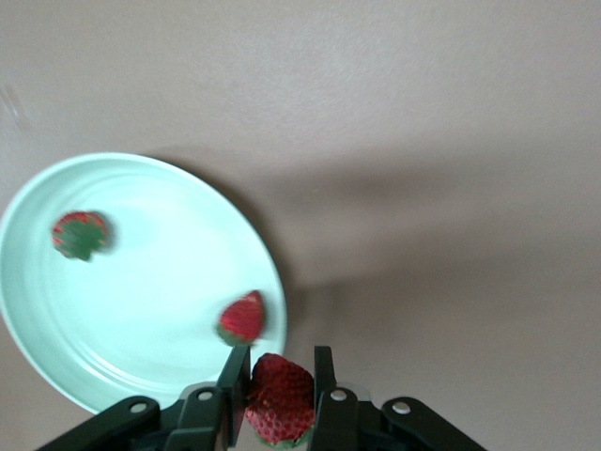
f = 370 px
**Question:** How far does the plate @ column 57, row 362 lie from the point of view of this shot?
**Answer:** 26.4cm.

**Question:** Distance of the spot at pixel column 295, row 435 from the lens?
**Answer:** 13.9cm.

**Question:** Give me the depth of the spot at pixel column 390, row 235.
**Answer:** 22.7cm.

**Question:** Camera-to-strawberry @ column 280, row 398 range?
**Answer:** 13.9cm.

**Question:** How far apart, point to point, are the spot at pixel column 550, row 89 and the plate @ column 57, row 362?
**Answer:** 36.4cm.

